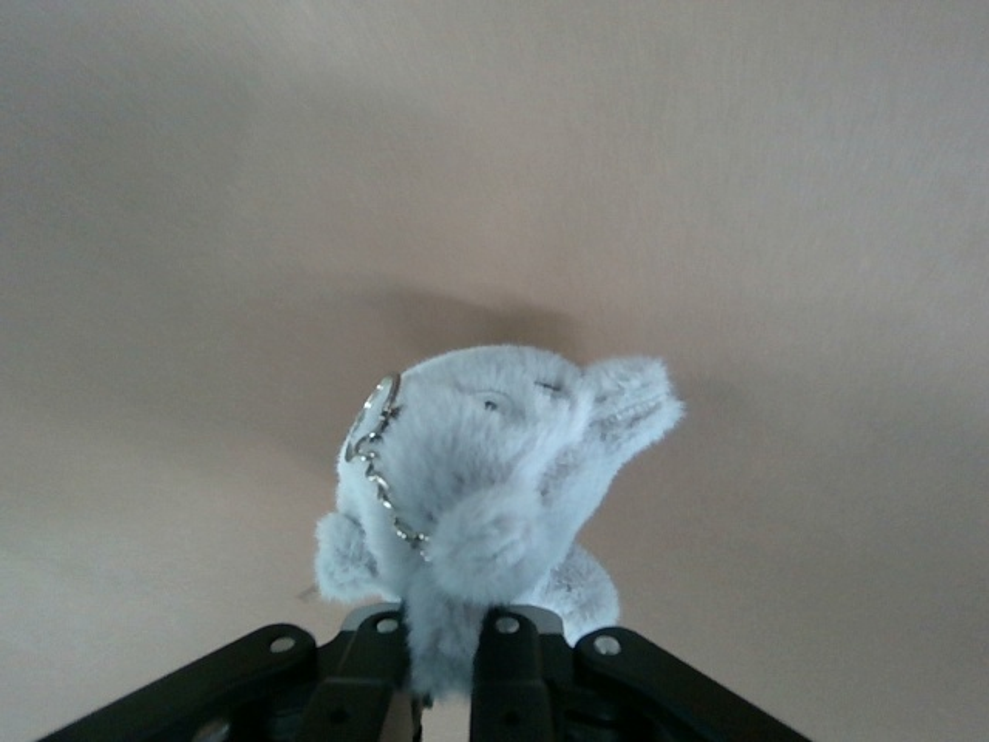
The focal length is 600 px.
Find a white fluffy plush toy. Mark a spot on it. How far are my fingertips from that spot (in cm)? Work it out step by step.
Where the fingertips would meet: pixel (461, 604), depth ≈ 16.4 cm
White fluffy plush toy: pixel (482, 455), depth ≈ 13.5 cm
Ahead = object depth − fingertip depth = 13.5 − 16.4 = -2.9 cm
Right of the fingertips ≈ 0.7 cm
Down from the fingertips ≈ -4.5 cm
Straight-line distance = √(ahead² + right² + down²) = √((-2.9)² + 0.7² + (-4.5)²) = 5.4 cm
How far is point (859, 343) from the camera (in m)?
0.20
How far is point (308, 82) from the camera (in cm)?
18.4
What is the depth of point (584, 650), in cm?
10.9
